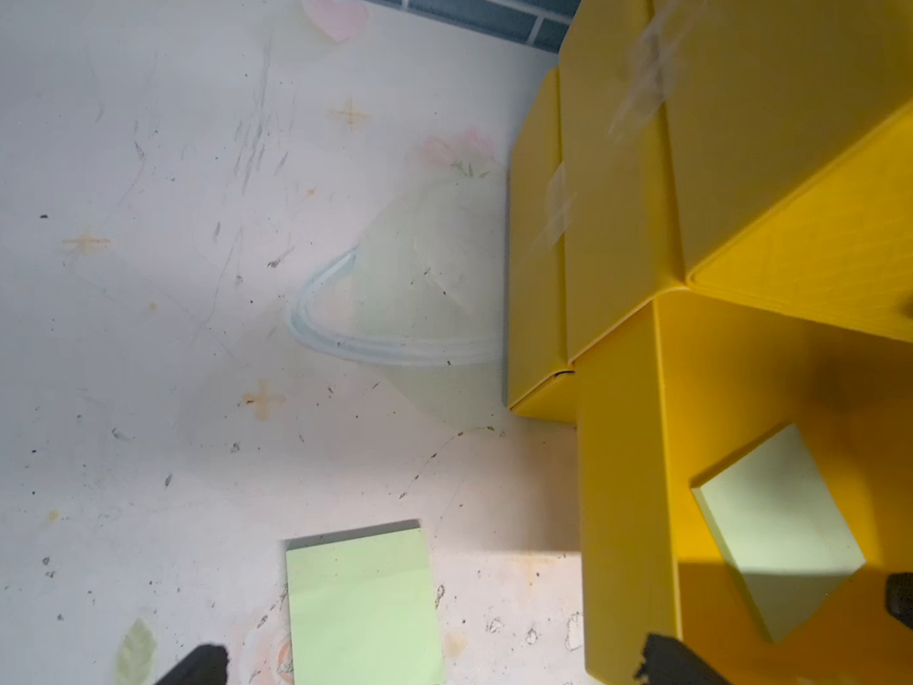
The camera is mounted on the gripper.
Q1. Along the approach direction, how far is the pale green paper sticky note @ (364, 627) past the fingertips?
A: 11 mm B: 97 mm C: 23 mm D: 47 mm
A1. B

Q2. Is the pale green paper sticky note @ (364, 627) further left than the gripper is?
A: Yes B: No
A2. A

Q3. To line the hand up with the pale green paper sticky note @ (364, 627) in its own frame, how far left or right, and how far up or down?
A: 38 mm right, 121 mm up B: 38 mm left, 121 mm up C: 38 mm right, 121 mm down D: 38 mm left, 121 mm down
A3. D

